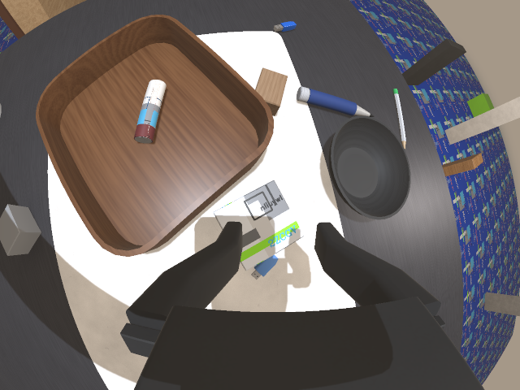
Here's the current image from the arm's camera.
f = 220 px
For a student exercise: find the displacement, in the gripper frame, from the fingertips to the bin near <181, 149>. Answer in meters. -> left by 0.096 m, then up by 0.048 m, then forward by 0.101 m
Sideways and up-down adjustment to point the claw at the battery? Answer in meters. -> left by 0.126 m, then up by 0.090 m
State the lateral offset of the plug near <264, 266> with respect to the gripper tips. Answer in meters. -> left by 0.009 m
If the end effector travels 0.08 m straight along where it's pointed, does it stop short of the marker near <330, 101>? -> yes
